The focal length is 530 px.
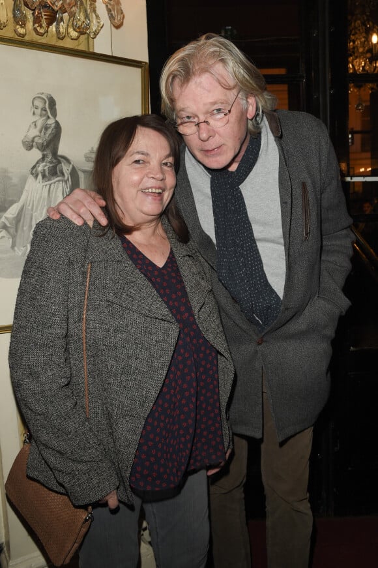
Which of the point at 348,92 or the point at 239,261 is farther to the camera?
the point at 348,92

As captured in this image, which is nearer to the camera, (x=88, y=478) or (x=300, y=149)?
(x=88, y=478)

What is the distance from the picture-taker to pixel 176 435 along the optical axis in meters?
1.54

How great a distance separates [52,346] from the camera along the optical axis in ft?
4.57

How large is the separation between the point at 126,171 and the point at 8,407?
3.51ft

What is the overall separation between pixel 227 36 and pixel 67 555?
7.12 ft

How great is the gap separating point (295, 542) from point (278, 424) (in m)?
0.52

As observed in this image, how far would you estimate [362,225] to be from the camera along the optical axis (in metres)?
2.57

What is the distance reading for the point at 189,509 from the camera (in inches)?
65.6

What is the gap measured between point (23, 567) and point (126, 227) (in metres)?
1.50

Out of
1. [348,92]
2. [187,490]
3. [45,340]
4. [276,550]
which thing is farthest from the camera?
[348,92]

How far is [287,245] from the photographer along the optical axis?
68.0 inches

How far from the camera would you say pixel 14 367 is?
55.5 inches

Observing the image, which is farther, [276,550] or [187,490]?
[276,550]

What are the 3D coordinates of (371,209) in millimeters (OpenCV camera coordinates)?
(874, -360, 2543)

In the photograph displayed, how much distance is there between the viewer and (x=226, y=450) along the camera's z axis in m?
1.75

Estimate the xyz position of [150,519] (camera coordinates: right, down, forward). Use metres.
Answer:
(-0.12, 0.73, 1.64)

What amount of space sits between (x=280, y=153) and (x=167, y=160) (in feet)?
1.27

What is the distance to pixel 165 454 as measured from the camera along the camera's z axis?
152cm

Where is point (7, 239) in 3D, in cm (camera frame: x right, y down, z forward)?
(-63, -16, 185)

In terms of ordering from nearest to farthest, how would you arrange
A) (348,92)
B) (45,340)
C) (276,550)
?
(45,340) → (276,550) → (348,92)

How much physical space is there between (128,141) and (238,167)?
39cm

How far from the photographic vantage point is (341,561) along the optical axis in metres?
2.44
